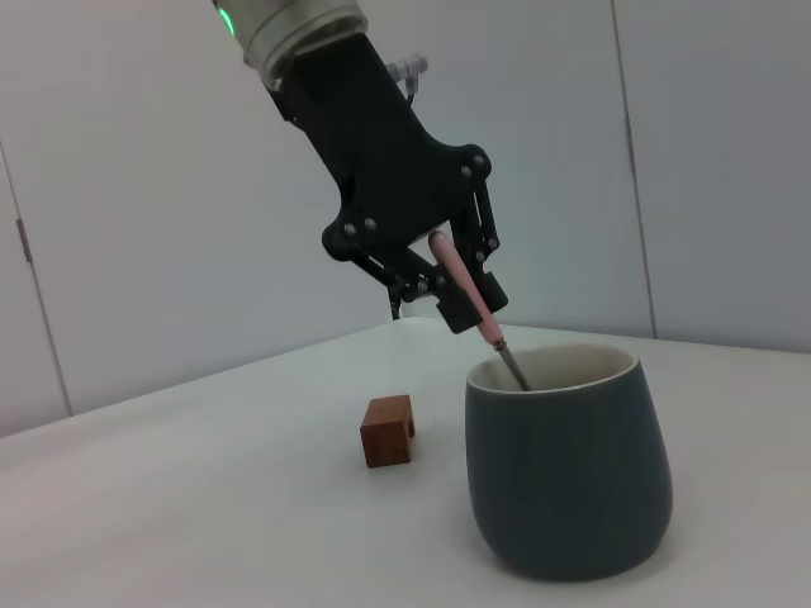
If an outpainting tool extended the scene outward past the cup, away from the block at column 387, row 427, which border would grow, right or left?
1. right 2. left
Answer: 1
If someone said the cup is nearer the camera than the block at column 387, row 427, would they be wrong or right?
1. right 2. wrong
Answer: 1
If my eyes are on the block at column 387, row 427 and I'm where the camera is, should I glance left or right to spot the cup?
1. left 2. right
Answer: 2
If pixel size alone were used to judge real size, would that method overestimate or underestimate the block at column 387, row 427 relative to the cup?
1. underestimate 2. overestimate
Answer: 1
